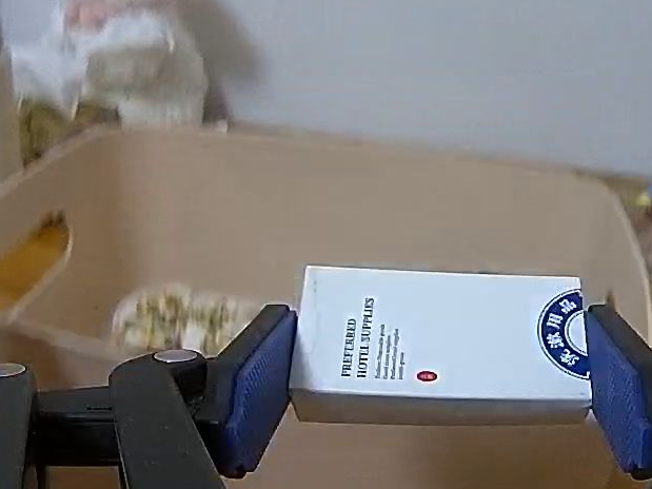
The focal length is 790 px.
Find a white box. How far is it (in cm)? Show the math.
Pixel: (390, 346)
Opposite edges: (439, 421), (444, 273)
Size in the image = √((444 - 439)² + (421 - 273)²) = 148 px
Physical size ≈ 2.7 cm
Distance from the camera = focal length × physical size / size in the image = 790 × 2.7 / 148 = 14.4 cm
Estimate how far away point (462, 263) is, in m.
0.44
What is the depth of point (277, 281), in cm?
45.4
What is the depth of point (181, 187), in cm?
44.1
